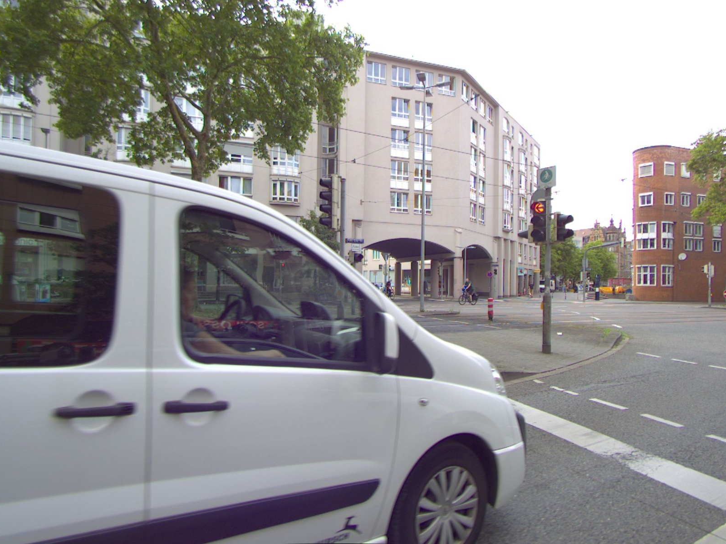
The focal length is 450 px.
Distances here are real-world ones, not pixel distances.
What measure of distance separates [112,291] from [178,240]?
0.29 meters

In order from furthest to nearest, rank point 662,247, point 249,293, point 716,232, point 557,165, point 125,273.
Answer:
point 716,232 > point 662,247 > point 557,165 > point 249,293 > point 125,273

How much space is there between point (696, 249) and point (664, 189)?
8.60 meters

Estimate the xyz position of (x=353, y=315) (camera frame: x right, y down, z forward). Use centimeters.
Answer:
(-5, 19, 202)

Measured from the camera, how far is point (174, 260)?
1.60 meters

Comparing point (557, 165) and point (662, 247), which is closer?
point (557, 165)

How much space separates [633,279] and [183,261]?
6340cm

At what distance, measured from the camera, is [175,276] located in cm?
156

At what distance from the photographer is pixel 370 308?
2027 millimetres

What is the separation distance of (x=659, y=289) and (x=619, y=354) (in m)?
53.6

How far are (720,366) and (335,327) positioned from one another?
8.20 m

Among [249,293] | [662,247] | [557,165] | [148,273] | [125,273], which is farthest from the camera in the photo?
[662,247]

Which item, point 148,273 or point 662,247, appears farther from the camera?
point 662,247

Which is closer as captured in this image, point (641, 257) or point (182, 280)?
point (182, 280)

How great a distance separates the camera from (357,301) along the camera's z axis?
6.76 ft

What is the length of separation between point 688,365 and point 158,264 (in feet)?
30.2

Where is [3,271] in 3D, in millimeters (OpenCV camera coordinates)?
(-1159, -1, 1384)

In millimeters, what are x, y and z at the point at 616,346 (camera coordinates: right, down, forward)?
(5499, 1565, 10015)

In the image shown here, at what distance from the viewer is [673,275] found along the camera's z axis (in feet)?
180

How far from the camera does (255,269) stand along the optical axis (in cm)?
342

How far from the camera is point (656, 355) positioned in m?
8.99

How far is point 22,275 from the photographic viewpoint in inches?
58.3

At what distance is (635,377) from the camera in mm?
6909
